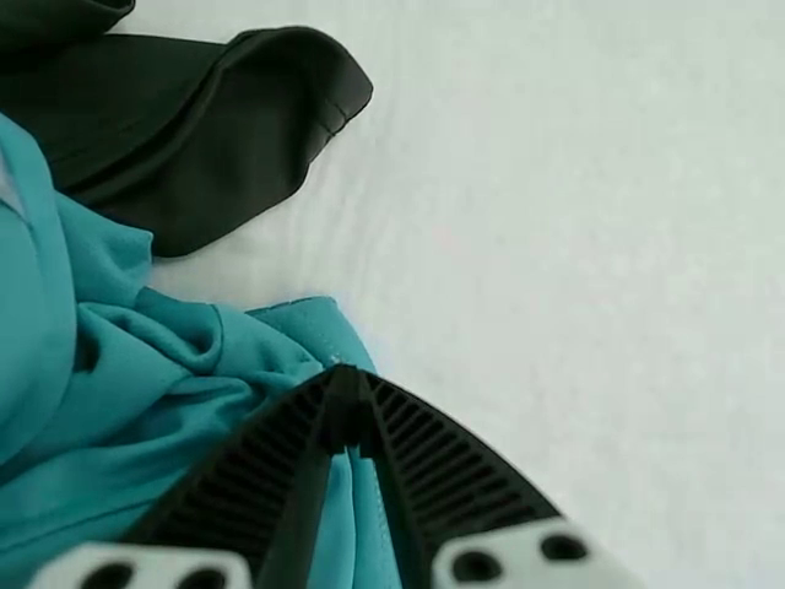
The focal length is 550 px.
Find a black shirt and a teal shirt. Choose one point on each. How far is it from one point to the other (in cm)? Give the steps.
Black shirt: at (184, 123), depth ≈ 15.2 cm
Teal shirt: at (123, 393), depth ≈ 12.6 cm
Gap in the image plane ≈ 6.9 cm
Depth gap = 15.2 − 12.6 = 2.6 cm
Total distance = √(gap in the image plane² + depth gap²) = √(6.9² + 2.6²) = 7.4 cm
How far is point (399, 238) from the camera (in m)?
0.173
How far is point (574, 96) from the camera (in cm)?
18.2
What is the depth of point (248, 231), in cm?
17.2
